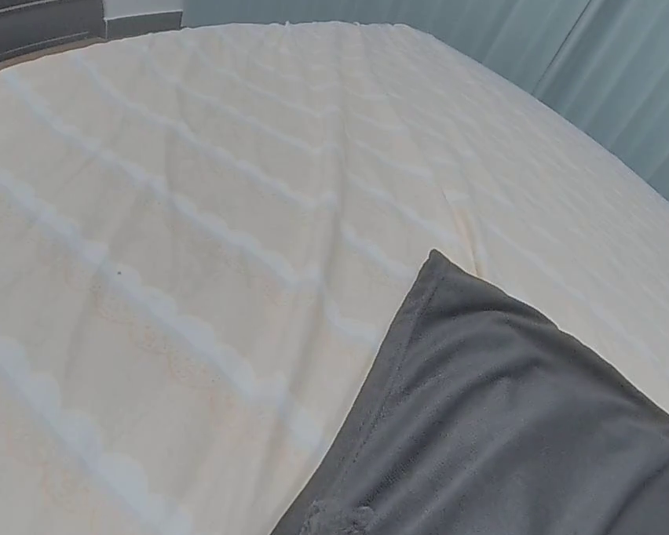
Pixel (609, 470) sits 0.22 meters from the camera.
Measured point to point, pixel (219, 140) and pixel (168, 57) are 0.19 meters apart.
Pixel (411, 93) is at a depth of 0.65 meters.
In this image, the depth of pixel (248, 339) is roughly 0.21 meters.
